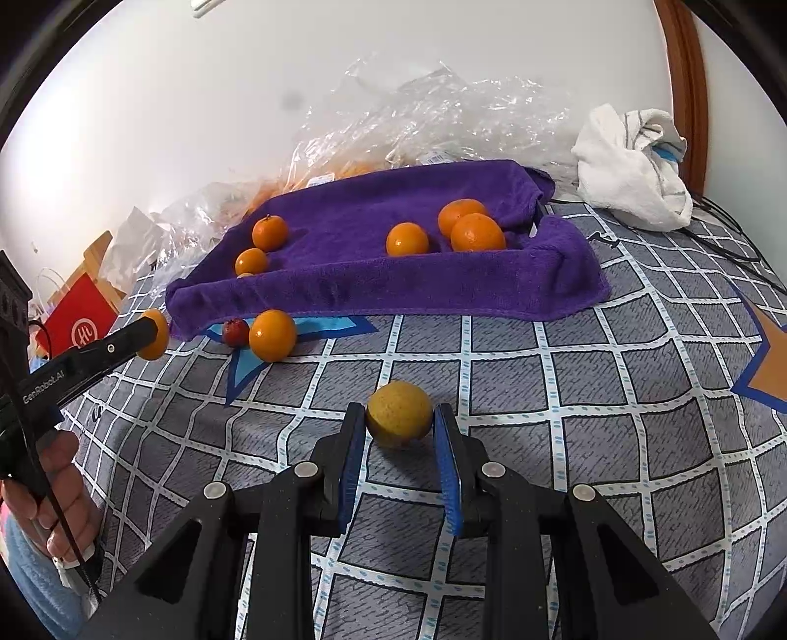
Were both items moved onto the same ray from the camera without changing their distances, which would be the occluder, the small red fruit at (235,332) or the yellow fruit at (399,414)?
The yellow fruit.

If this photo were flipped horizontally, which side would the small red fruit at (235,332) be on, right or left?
Right.

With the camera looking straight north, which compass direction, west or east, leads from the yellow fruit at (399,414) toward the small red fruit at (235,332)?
West.

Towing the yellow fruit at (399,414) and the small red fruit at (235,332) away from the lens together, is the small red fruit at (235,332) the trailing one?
No.

